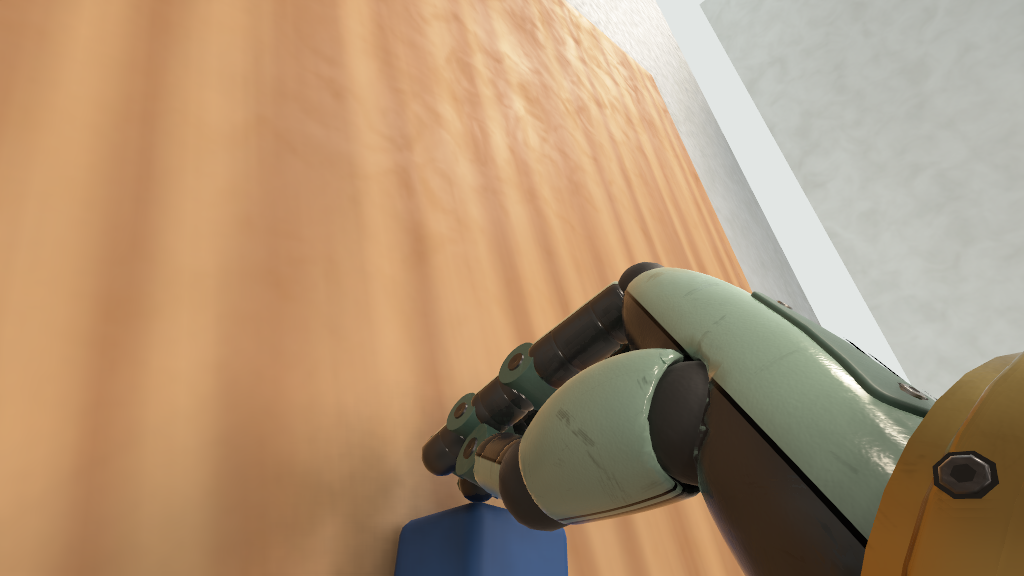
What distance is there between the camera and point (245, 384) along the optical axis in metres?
0.149

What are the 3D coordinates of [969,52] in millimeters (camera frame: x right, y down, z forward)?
(5890, -3032, 6535)

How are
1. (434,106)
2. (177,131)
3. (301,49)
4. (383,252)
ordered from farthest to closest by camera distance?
1. (434,106)
2. (301,49)
3. (383,252)
4. (177,131)

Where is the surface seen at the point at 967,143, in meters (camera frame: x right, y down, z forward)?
(5.763, -1.828, 6.422)

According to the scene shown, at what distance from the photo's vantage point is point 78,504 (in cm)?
11.3

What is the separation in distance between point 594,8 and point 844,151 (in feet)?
18.421

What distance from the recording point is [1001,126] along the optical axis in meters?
6.220

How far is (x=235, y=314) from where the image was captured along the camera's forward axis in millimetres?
156

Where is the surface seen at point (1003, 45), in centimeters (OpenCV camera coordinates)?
(611.2, -301.5, 631.2)

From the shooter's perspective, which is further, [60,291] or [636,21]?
[636,21]

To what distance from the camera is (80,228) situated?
138mm

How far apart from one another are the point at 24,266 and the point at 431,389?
0.122 metres

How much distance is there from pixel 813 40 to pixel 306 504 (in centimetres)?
988.4

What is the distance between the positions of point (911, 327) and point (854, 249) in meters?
1.243

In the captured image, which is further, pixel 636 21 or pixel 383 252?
pixel 636 21

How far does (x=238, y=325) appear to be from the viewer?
155mm

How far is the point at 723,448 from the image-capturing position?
0.211ft

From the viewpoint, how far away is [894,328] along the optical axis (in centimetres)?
667.8

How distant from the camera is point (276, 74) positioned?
21.3 cm

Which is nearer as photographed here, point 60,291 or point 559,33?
point 60,291

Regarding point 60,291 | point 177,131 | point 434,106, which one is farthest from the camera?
point 434,106

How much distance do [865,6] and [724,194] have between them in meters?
6.041

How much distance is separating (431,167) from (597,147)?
0.717 feet
